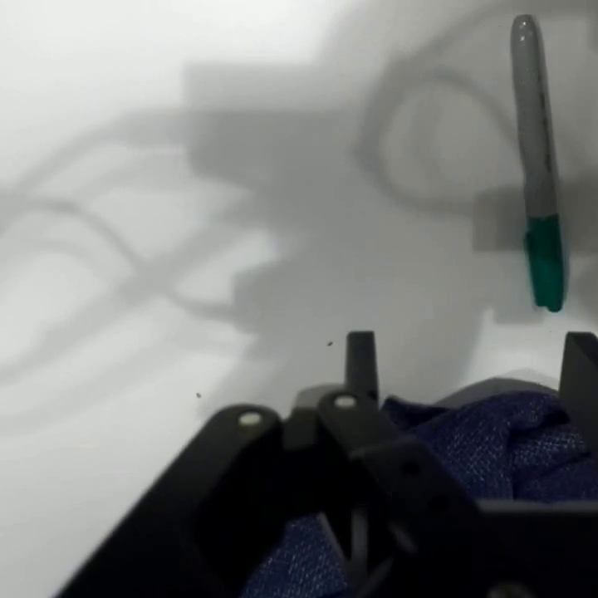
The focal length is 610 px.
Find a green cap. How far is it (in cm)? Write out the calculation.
Position in the image: (541, 242)
Edges: (540, 217), (550, 311)
Size in the image = √((550 − 540)² + (311 − 217)²) = 95 px
True size ≈ 4.9 cm
Depth = focal length × true size / size in the image = 610 × 4.9 / 95 = 31.5 cm
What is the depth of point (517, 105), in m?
0.266
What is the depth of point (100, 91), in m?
0.243
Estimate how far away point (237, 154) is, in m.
0.259
